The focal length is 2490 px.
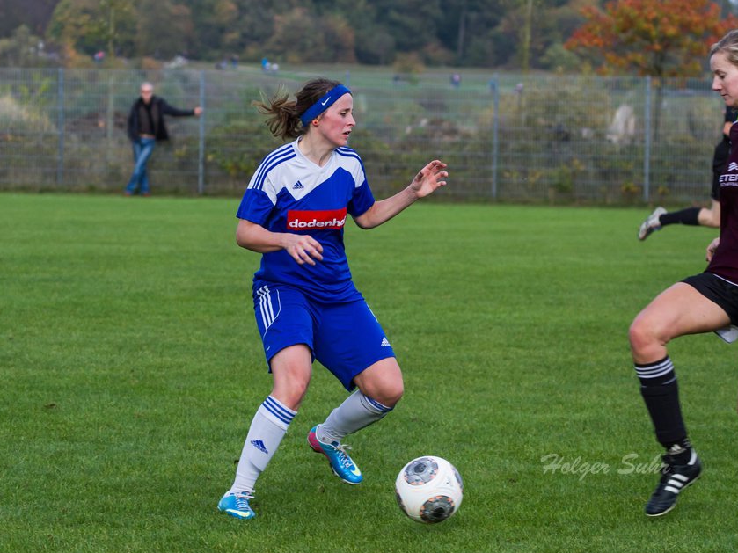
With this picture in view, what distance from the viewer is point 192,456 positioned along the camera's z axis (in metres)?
11.7

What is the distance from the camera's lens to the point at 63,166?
51581 mm

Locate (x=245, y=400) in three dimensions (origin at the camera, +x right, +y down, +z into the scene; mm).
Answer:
(-697, 702, 14068)

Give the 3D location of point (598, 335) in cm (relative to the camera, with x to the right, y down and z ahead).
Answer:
(173, 44, 1878)

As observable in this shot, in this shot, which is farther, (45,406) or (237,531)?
(45,406)

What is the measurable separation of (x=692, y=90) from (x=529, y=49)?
20887 millimetres

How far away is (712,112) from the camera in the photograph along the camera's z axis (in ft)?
160

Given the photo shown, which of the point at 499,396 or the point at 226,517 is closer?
the point at 226,517

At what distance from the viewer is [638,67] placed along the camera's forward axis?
64576mm

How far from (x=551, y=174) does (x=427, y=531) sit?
132ft

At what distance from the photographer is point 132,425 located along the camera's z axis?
1280cm

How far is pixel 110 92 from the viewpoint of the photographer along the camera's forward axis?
51.4 m

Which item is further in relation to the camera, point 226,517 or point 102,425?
point 102,425

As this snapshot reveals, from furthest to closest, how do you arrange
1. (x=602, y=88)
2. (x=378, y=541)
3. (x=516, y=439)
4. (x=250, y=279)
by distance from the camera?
(x=602, y=88) > (x=250, y=279) > (x=516, y=439) > (x=378, y=541)

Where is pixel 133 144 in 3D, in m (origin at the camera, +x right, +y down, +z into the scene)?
(-4.75, -2.66, 50.02)

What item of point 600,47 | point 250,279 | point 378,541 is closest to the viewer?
point 378,541

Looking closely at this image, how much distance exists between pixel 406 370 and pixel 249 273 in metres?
9.04

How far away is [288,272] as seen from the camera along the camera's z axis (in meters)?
10.8

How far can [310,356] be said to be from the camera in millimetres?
10552

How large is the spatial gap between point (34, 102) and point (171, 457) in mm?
40295

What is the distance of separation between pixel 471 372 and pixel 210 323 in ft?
12.1

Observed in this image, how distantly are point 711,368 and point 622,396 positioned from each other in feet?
6.72

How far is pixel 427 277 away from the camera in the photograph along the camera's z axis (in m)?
25.0
